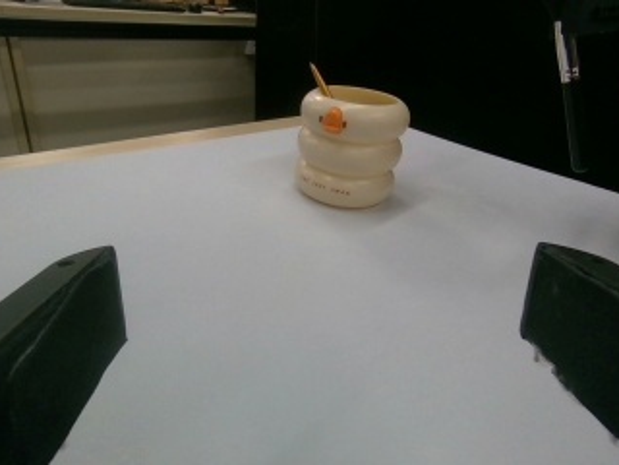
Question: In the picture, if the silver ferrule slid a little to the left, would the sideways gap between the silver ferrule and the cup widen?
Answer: no

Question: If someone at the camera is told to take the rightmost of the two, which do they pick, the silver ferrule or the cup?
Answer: the silver ferrule

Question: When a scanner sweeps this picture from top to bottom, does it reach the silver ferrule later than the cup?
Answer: no

